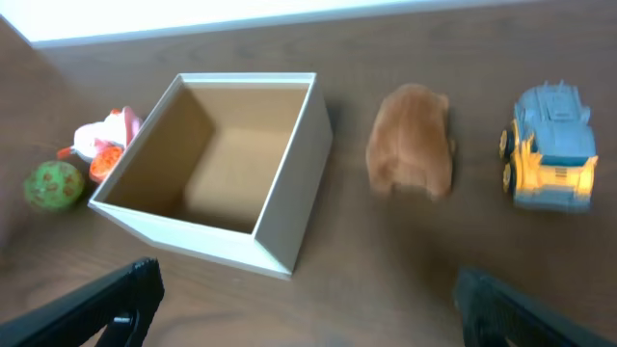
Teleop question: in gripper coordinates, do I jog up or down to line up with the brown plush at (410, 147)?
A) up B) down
B
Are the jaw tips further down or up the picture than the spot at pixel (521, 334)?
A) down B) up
B
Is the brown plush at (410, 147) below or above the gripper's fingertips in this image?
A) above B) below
A
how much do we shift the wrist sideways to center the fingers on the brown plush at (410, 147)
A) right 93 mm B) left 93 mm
A
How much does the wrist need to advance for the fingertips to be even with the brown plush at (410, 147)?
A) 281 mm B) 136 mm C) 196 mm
C
